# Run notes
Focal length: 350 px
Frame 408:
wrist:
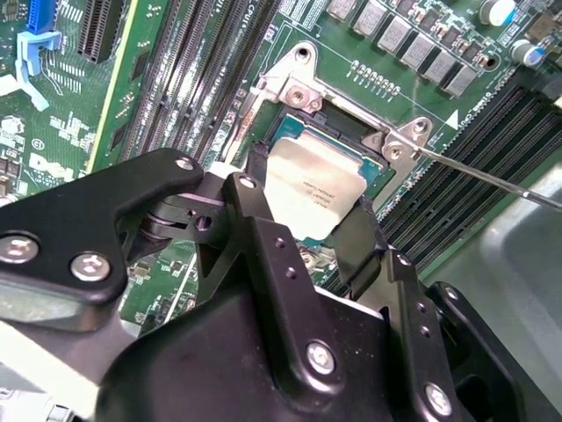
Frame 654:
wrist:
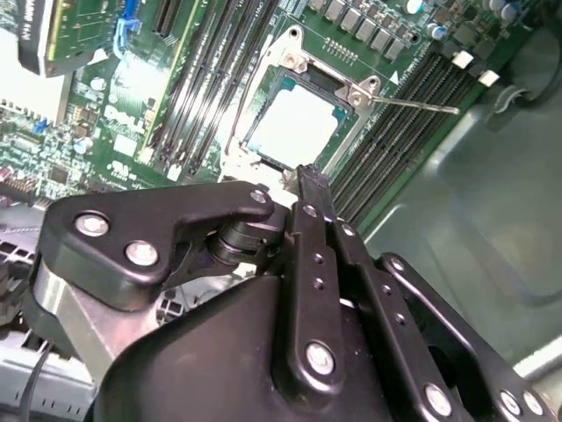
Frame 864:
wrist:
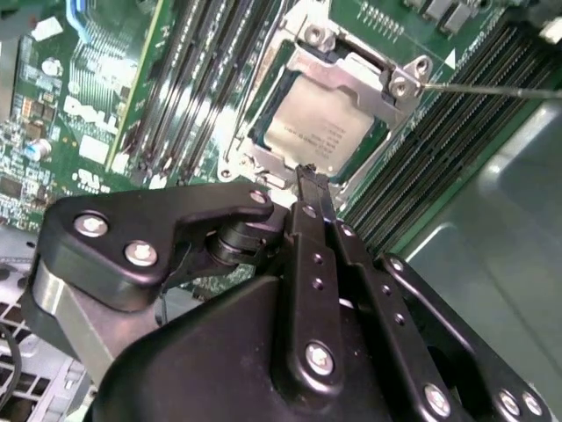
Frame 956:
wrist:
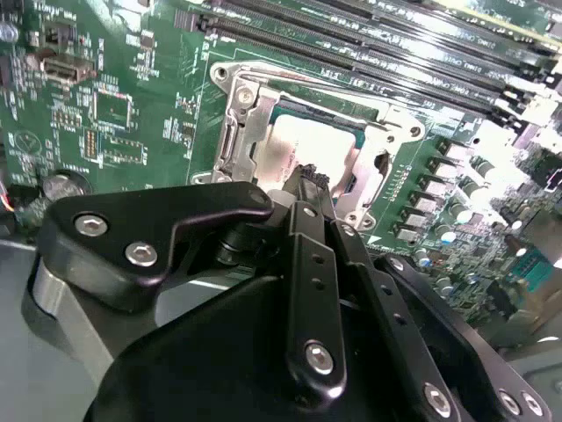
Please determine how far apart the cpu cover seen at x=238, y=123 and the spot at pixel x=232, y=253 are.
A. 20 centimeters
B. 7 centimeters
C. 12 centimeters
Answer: B. 7 centimeters
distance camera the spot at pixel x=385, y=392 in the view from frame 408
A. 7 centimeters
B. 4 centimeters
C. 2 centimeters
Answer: A. 7 centimeters
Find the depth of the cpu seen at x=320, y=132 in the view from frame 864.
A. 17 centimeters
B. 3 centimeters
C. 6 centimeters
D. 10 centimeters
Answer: A. 17 centimeters
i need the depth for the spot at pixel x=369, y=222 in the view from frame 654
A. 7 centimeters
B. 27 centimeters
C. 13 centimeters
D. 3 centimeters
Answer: B. 27 centimeters
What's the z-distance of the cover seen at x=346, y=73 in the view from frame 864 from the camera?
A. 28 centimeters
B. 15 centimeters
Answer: B. 15 centimeters
